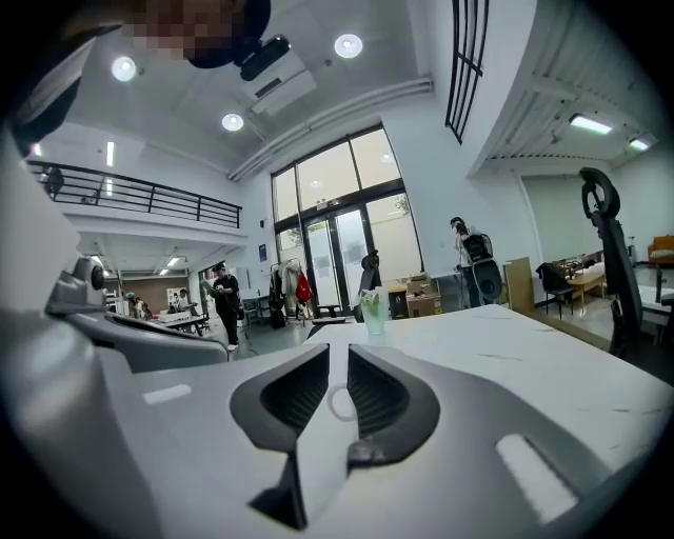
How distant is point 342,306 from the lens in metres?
3.551

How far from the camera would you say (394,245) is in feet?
10.121

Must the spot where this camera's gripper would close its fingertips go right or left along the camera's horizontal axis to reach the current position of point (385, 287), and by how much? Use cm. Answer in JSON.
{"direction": "right", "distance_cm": 87.2}

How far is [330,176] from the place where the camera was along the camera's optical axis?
362.9 cm

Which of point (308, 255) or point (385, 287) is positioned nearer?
point (385, 287)

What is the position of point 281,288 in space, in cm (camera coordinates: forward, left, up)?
(370.5, 137.9, -54.1)

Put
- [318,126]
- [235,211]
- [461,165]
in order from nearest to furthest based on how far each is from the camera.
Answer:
[461,165] < [318,126] < [235,211]

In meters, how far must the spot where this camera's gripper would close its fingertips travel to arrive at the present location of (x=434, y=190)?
3.270

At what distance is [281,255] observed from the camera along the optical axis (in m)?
4.235

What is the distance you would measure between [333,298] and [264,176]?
404.0cm

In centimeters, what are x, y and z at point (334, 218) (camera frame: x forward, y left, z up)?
(361.0, 9.8, 112.8)

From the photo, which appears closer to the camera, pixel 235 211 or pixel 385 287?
pixel 385 287

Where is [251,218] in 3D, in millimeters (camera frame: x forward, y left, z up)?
(4263, 2593, 1435)

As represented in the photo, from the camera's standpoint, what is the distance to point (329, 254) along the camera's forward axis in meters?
3.689

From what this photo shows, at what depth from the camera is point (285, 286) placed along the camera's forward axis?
11.154ft

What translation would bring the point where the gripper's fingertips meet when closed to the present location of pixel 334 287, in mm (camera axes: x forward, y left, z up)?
(3537, 90, -439)

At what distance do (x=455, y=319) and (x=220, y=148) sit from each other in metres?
6.450

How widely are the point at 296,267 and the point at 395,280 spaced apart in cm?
215.2

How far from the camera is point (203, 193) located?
11.200ft

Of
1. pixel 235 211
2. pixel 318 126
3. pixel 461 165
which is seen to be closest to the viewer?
pixel 461 165

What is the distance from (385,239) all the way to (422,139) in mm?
2226

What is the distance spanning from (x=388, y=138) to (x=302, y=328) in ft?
14.799

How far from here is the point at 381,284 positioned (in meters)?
3.197

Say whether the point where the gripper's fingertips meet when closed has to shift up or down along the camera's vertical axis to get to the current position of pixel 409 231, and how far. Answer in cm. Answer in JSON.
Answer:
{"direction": "up", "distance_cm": 76.0}

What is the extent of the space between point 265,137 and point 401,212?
424.8cm

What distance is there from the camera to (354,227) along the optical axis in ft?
11.246
